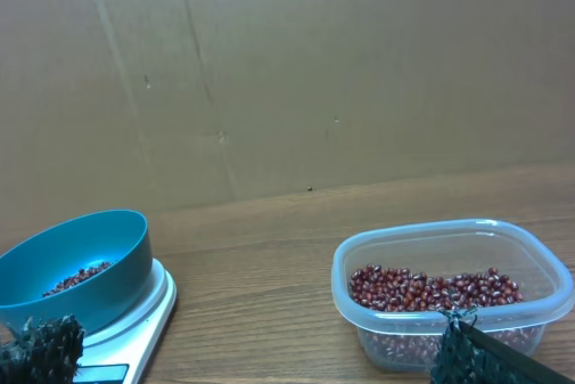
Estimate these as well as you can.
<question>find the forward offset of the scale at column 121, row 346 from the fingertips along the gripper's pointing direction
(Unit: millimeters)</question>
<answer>186 millimeters</answer>
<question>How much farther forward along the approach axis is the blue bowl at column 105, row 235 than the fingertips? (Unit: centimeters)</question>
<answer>31.9 centimeters</answer>
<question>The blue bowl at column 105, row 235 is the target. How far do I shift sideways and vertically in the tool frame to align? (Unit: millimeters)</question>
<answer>195 millimeters to the left, 151 millimeters down</answer>
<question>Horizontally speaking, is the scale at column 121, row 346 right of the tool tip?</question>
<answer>no</answer>
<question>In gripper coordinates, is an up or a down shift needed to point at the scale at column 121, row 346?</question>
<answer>down</answer>
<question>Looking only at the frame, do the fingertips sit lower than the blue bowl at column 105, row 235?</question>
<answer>yes</answer>
